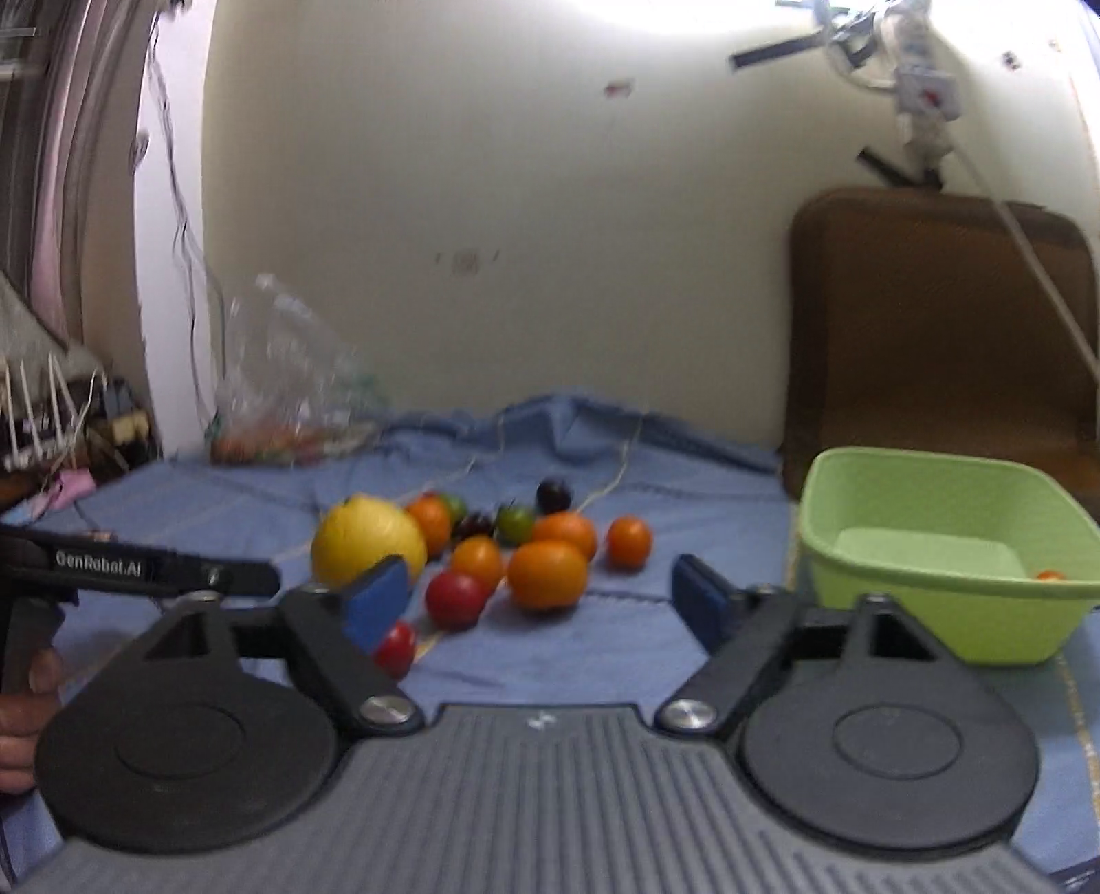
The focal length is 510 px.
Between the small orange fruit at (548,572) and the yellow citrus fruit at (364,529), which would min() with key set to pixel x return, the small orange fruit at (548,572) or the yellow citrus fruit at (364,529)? the yellow citrus fruit
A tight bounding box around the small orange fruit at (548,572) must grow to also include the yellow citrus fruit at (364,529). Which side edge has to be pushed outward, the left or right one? left
